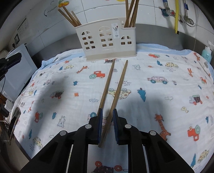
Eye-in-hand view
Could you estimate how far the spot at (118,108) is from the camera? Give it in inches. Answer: 5.8
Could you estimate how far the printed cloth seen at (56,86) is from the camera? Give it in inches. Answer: 9.1
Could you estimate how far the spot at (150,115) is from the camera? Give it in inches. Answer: 5.0
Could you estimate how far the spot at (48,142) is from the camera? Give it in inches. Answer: 4.6
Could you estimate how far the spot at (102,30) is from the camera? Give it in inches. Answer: 7.8
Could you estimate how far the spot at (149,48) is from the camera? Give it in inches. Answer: 11.7
